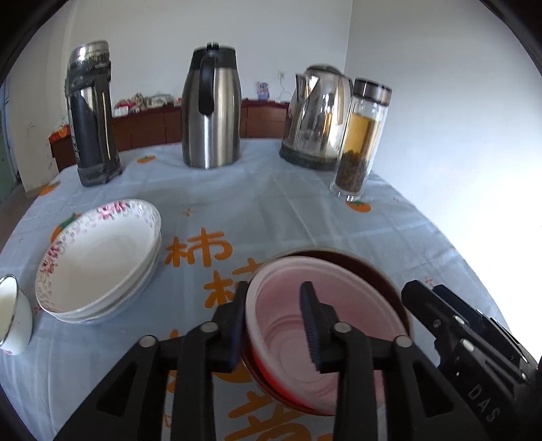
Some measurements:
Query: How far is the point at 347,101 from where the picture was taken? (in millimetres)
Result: 372 mm
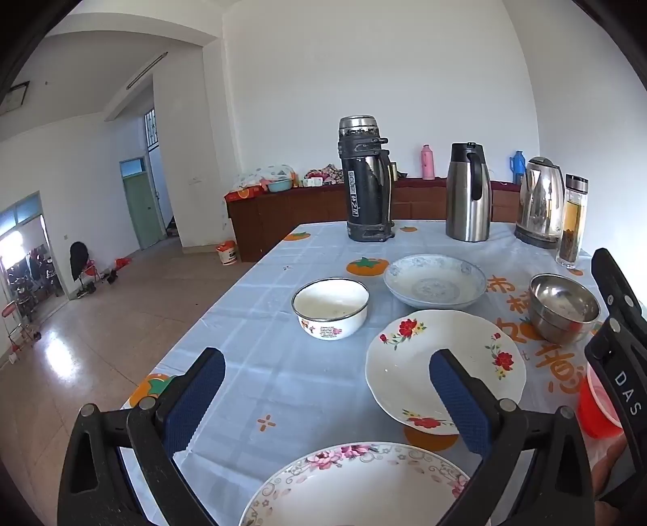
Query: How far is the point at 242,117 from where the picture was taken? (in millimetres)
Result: 2473 mm
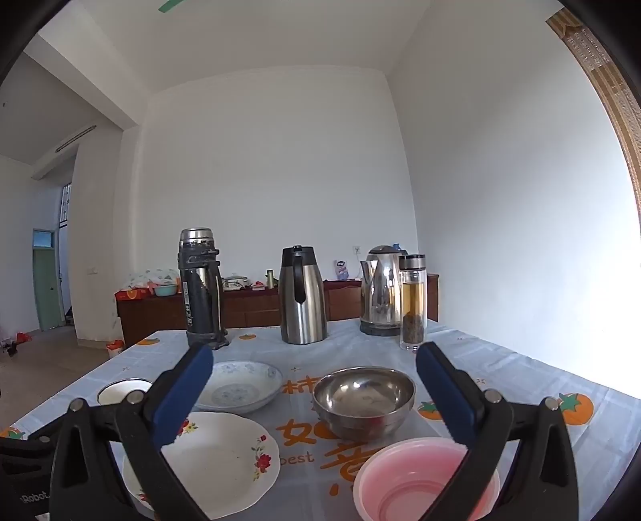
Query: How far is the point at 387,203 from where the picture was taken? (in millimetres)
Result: 2735 mm
